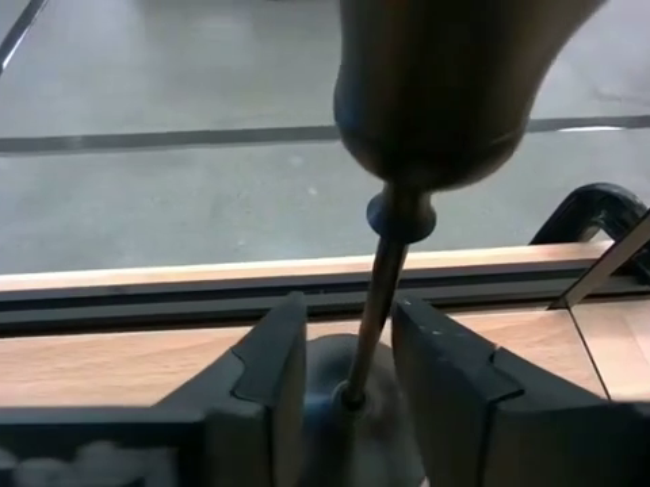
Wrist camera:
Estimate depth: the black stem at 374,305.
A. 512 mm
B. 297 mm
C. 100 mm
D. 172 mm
C.
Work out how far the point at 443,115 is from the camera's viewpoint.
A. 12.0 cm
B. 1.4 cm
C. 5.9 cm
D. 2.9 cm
C.
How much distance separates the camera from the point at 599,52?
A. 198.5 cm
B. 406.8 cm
A.
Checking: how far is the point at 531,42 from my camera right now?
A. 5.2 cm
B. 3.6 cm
A.
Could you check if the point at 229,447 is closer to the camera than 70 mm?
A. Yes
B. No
A.
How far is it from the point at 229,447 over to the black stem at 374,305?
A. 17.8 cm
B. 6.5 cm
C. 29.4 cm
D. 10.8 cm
B.
